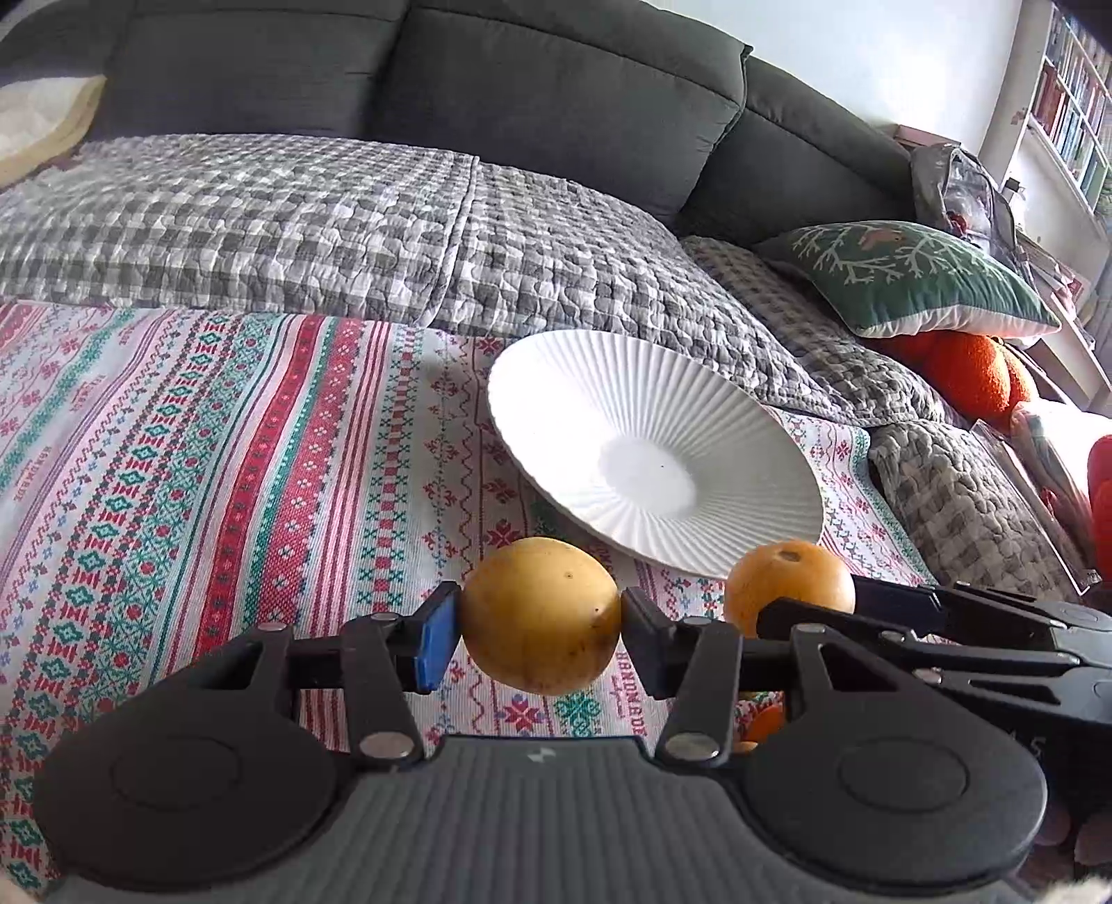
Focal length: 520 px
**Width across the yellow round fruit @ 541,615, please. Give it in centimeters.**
around 4.6 cm

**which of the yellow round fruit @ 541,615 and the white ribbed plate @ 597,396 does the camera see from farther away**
the white ribbed plate

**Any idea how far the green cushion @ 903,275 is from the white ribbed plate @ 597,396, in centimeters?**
around 45.5 cm

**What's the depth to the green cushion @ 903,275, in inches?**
around 18.4 in

